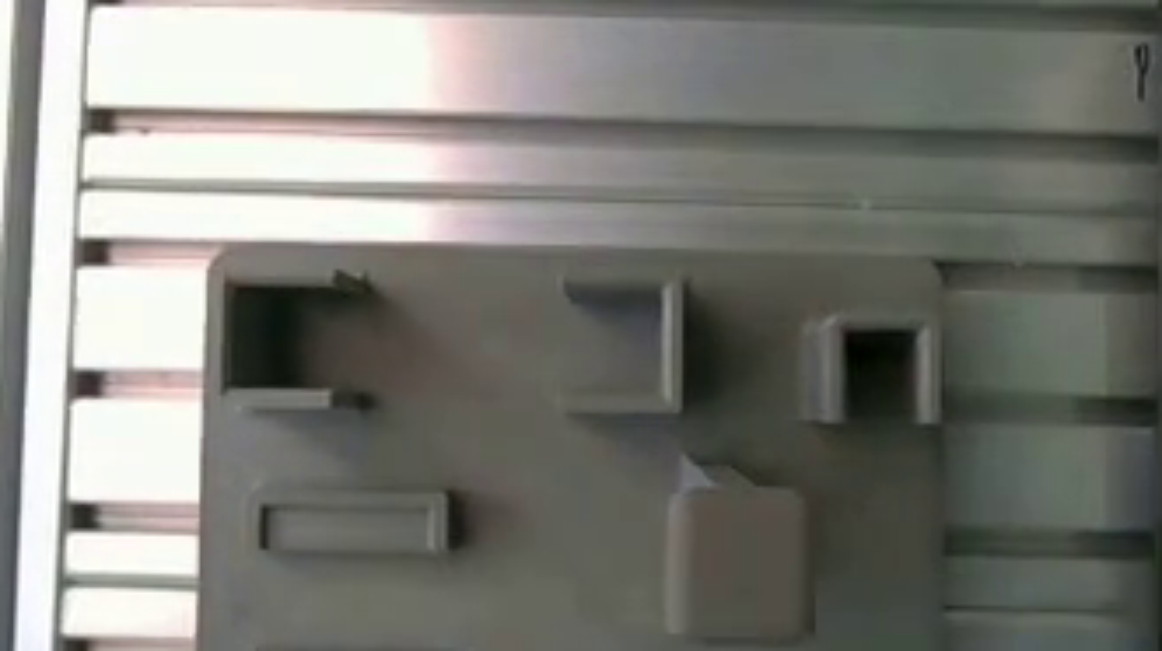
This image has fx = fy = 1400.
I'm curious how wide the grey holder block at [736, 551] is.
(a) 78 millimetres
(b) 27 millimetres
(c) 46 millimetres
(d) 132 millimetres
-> (b) 27 millimetres
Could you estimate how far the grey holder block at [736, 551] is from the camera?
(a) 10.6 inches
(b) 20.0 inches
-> (a) 10.6 inches
